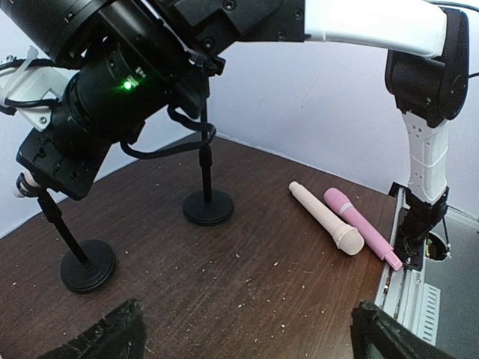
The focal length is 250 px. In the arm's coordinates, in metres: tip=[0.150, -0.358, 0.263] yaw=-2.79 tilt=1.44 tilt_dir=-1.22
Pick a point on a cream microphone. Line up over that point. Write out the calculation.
Cream microphone: pixel (348, 239)
Where the gripper would land: below the image
Gap right in the image ≈ 0.188 m
Gap up in the image ≈ 0.262 m
Image right, in the arm's axes = (cos(yaw), sin(yaw)) = (cos(-2.79), sin(-2.79)) = (-0.939, -0.344)
Image up, in the arm's axes = (-sin(yaw), cos(yaw)) = (0.344, -0.939)
Move = gap right × image right + gap up × image up = 0.188 × (-0.939, -0.344) + 0.262 × (0.344, -0.939) = (-0.086, -0.311) m
New position = tip + move = (0.150, -0.358) + (-0.086, -0.311) = (0.064, -0.669) m
Length of the move = √((-0.086)² + (-0.311)²) = 0.323 m
Lined up already (within 0.02 m)? 0.323 ≥ 0.02, so no
